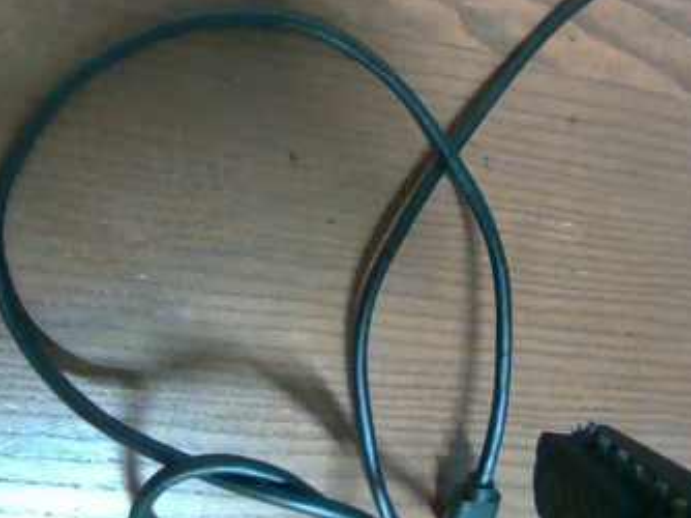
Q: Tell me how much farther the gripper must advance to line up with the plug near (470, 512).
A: 7.9 cm
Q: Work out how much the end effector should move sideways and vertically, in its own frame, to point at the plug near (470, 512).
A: right 6.6 cm and down 9.8 cm
